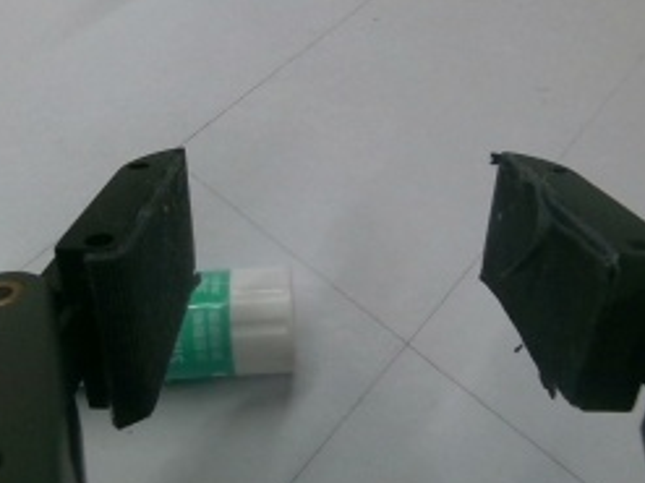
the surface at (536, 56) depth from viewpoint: 20 centimetres.
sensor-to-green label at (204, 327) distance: 12 centimetres.
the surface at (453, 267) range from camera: 16 centimetres.
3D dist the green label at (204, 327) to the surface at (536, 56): 15 centimetres.
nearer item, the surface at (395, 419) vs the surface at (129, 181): The surface at (129, 181).
